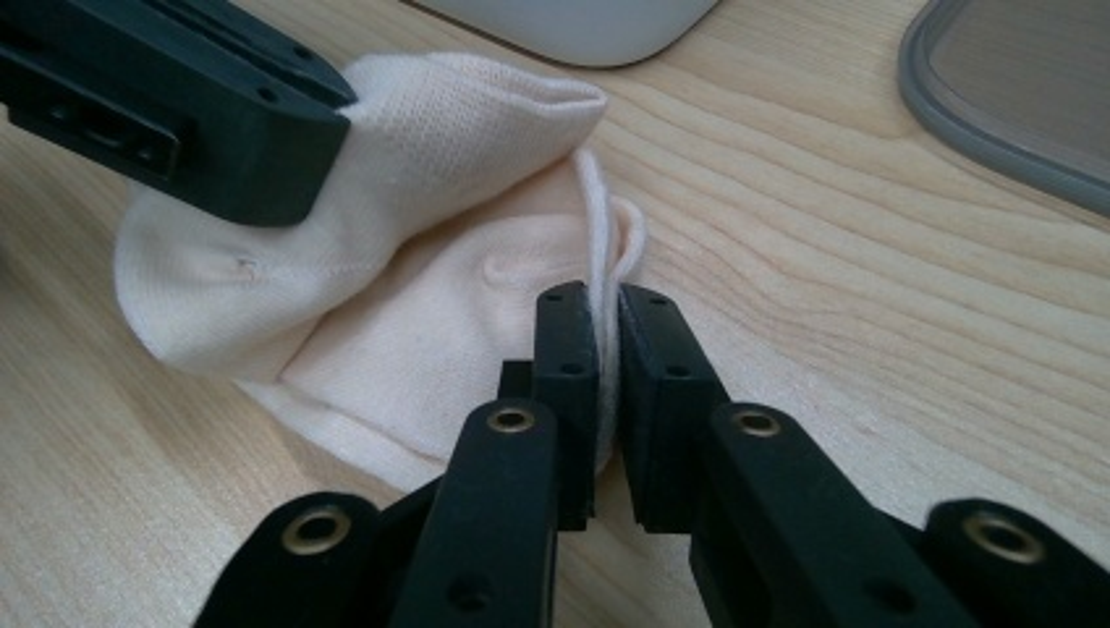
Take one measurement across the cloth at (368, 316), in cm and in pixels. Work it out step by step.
Real span ≈ 6.5 cm
Opposite edges: (344, 460), (412, 55)
Span in the image = √((412 - 344)² + (460 - 55)²) = 411 px
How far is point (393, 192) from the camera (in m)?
0.088
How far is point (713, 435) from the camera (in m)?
0.067
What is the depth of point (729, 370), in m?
0.113
